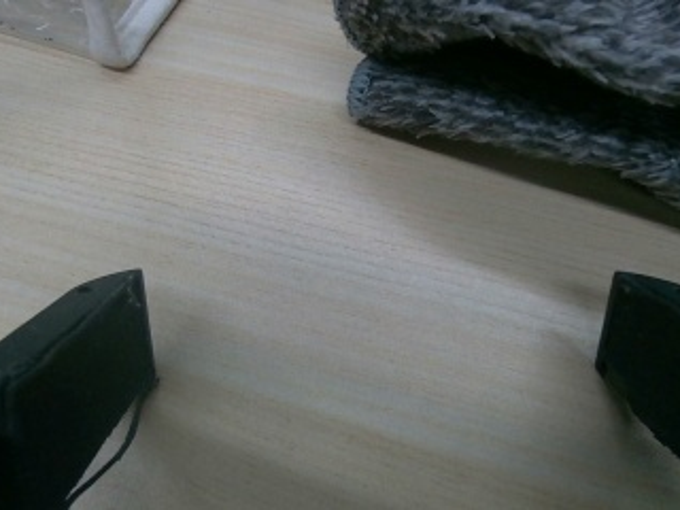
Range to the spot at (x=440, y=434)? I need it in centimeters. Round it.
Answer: 9 cm
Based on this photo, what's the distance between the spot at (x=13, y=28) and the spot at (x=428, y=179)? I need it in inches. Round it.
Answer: 6 in
